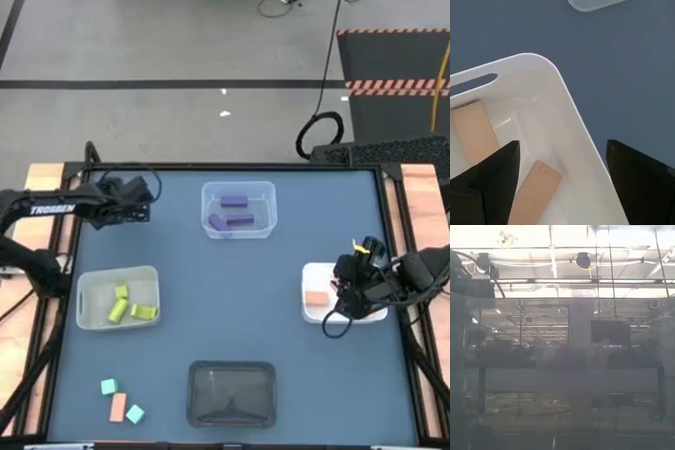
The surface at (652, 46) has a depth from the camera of 12 inches.
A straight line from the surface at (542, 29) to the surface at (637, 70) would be 5 inches long.
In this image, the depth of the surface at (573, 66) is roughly 10 inches.
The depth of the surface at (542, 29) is 10 inches.
